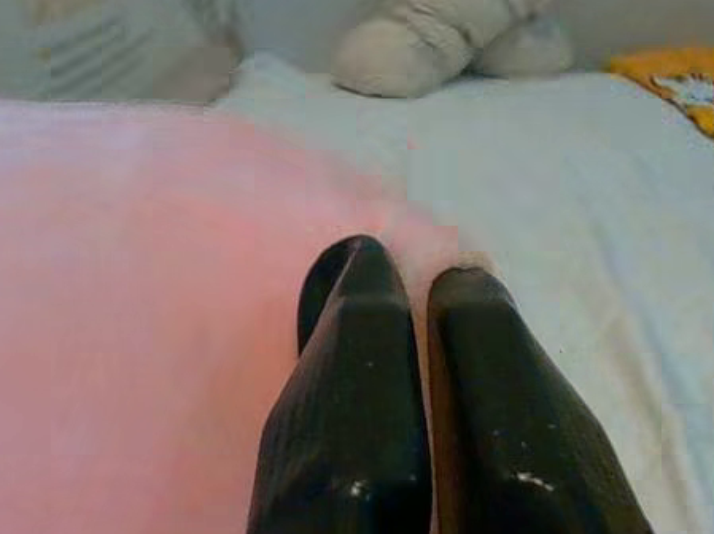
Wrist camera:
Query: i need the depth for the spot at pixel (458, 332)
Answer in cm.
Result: 7.2
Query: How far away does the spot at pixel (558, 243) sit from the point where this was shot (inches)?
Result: 24.9
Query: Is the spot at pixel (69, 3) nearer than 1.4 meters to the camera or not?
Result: yes
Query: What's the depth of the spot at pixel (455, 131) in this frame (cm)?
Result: 91.5
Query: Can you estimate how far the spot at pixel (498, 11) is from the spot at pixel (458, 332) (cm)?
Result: 114.1
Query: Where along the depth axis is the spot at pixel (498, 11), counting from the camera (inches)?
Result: 43.1
